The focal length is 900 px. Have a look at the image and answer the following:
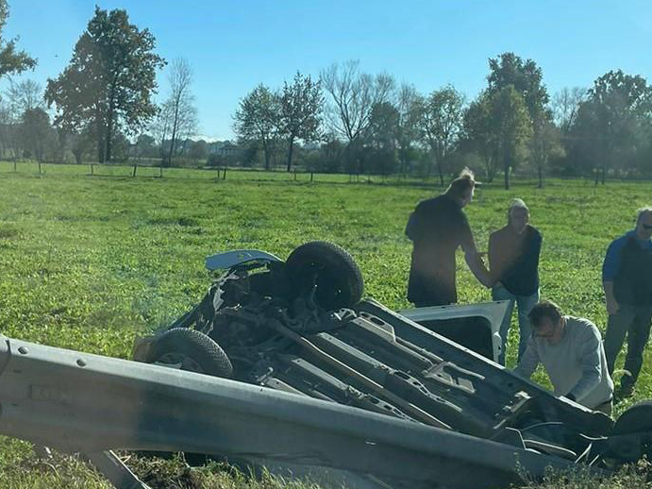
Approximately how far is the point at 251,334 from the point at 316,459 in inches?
61.0

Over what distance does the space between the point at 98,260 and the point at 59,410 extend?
12.3 meters

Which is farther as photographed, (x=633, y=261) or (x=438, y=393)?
(x=633, y=261)

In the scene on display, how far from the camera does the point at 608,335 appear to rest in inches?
362

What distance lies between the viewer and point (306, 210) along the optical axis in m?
30.4

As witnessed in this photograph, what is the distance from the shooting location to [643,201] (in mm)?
45748

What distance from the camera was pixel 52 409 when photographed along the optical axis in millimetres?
3762

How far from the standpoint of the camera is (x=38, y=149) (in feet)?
120

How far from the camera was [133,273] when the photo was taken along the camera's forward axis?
47.2 ft

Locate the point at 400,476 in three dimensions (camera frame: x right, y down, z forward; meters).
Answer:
(0.36, 1.15, 4.62)

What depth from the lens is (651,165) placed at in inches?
2707

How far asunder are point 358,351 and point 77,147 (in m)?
26.3

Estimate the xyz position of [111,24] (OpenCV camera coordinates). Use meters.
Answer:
(-5.90, -6.08, 24.21)

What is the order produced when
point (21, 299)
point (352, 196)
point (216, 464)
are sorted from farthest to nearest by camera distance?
point (352, 196)
point (21, 299)
point (216, 464)

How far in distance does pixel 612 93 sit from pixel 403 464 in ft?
234

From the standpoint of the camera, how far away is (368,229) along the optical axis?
25.1 m

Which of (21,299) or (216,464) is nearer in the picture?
(216,464)

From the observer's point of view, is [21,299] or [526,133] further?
[526,133]

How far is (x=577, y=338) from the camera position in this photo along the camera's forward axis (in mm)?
6597

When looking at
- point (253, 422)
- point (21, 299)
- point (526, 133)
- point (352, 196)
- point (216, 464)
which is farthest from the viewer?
point (526, 133)

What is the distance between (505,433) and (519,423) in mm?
449

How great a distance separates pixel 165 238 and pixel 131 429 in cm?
1598

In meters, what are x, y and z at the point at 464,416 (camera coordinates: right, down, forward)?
(0.75, 0.94, 5.10)
